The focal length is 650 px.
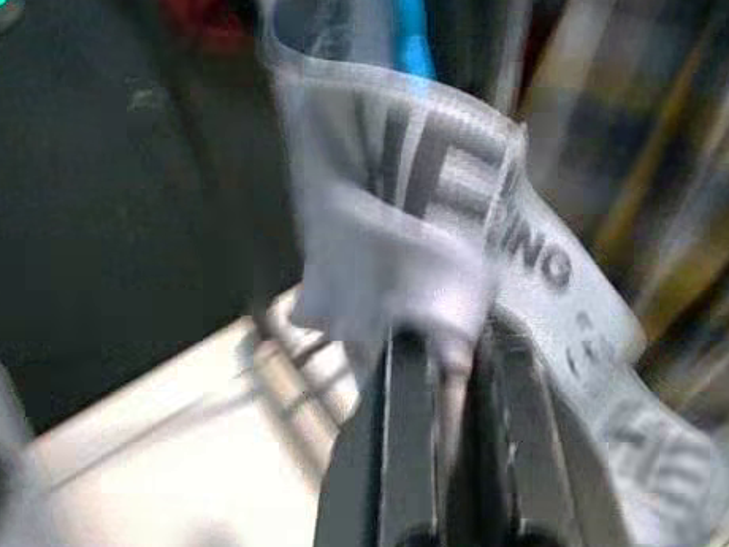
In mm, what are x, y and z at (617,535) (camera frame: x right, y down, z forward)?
(27, 28, 68)

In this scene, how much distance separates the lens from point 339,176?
10.7cm

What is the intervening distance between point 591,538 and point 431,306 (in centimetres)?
3.6

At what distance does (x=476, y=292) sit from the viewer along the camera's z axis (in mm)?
92

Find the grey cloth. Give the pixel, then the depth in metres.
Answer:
(416,225), 0.094 metres

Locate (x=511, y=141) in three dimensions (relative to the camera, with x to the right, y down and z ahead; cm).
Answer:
(2.2, -2.0, 9.5)

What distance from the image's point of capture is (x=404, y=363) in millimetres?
82

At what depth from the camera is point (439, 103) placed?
9.3 centimetres

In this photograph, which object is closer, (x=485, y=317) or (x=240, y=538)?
(x=485, y=317)

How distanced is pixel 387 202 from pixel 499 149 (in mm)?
18

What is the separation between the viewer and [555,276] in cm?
14.2

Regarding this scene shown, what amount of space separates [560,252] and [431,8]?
6.3 centimetres

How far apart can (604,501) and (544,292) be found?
0.240 ft

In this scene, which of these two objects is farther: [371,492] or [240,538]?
[240,538]

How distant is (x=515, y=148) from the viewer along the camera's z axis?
9.6 centimetres

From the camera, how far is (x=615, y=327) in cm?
15.6

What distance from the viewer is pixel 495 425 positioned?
0.251 feet

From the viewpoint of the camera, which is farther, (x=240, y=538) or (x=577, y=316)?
(x=240, y=538)
